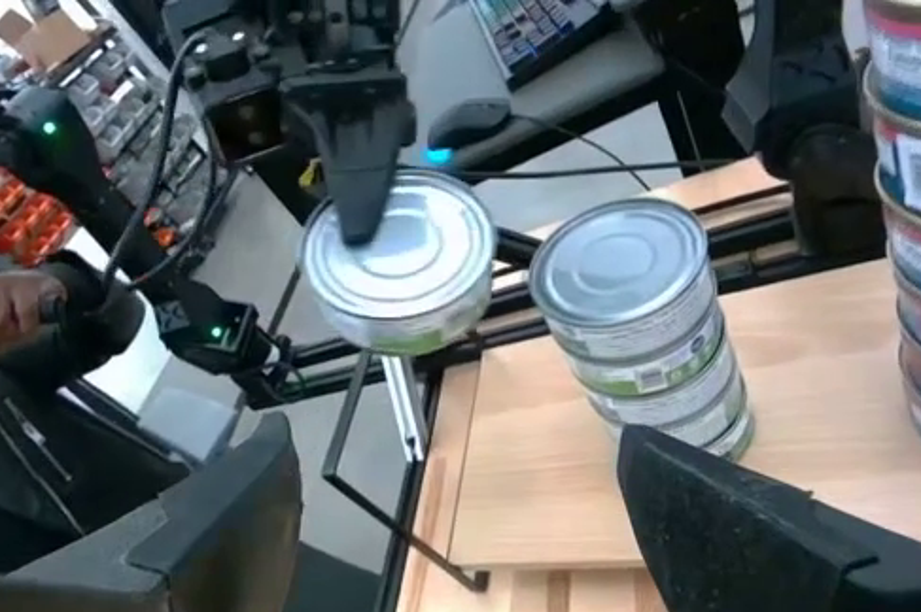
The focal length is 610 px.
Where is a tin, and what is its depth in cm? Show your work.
Location: (621, 282)
Opposite edges: (538, 305), (708, 260)
Size in the image = sqrt((708 - 538)^2 + (305 - 260)^2) = 176 px
True size ≈ 7.7 cm
Depth = focal length * true size / size in the image = 610 * 7.7 / 176 = 26.7 cm
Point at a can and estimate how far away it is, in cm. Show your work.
Location: (403, 289)
Opposite edges: (317, 302), (493, 228)
Size in the image = sqrt((493 - 317)^2 + (302 - 228)^2) = 191 px
True size ≈ 8.3 cm
Depth = focal length * true size / size in the image = 610 * 8.3 / 191 = 26.5 cm
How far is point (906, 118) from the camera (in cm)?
18.2
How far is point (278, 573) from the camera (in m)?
0.089
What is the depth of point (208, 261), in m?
3.987
